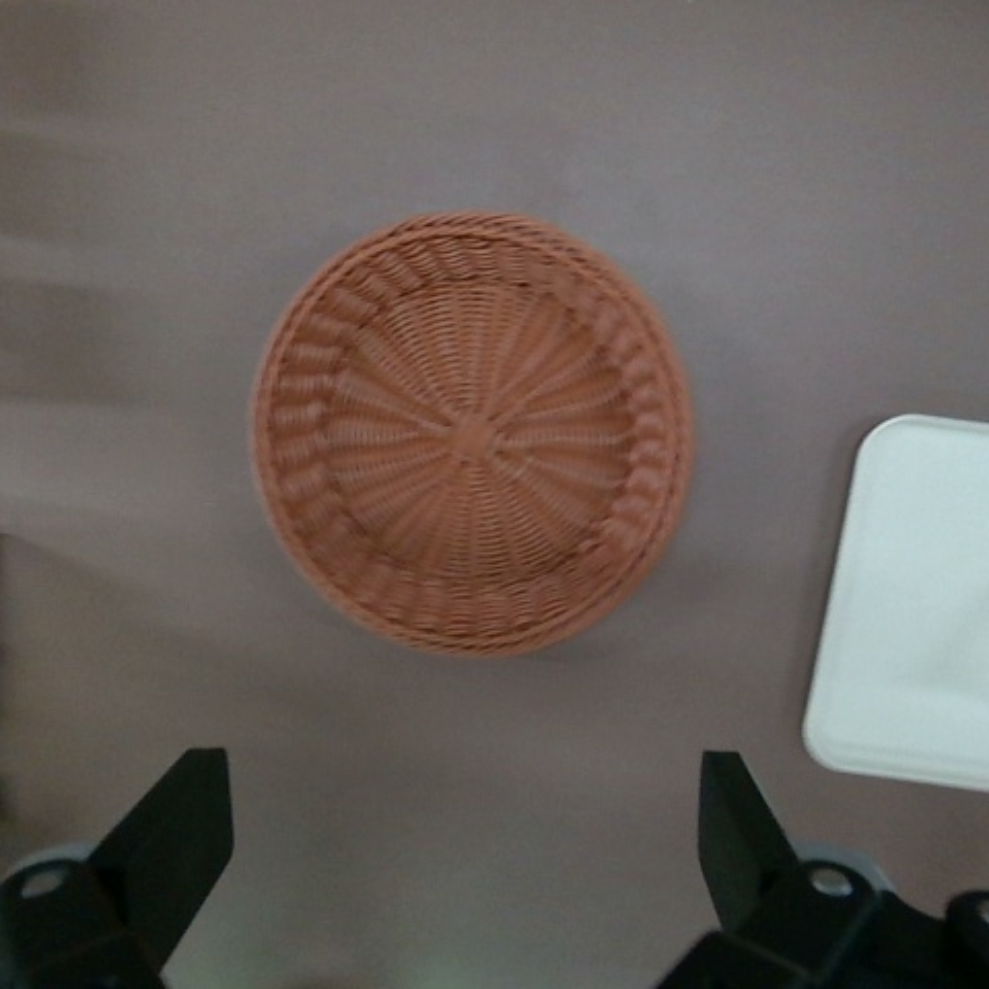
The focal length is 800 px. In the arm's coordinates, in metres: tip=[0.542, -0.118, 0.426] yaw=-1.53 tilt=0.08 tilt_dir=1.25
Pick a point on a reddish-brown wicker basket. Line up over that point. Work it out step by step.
Reddish-brown wicker basket: at (472, 431)
Where the gripper would land: (556, 499)
Offset right in the picture ~ -0.059 m
Offset up in the picture ~ 0.049 m
Picture right, in the arm's axes = (cos(yaw), sin(yaw)) = (cos(-1.53), sin(-1.53)) = (0.041, -0.999)
Picture up, in the arm's axes = (-sin(yaw), cos(yaw)) = (0.999, 0.041)
Move = offset right * picture right + offset up * picture up = -0.059 * (0.041, -0.999) + 0.049 * (0.999, 0.041) = (0.047, 0.061) m
New position = tip + move = (0.542, -0.118) + (0.047, 0.061) = (0.589, -0.057) m
Distance to move = sqrt(0.047**2 + 0.061**2) = 0.077 m
Lined up before moving (within 0.02 m)? 0.077 >= 0.02, so no
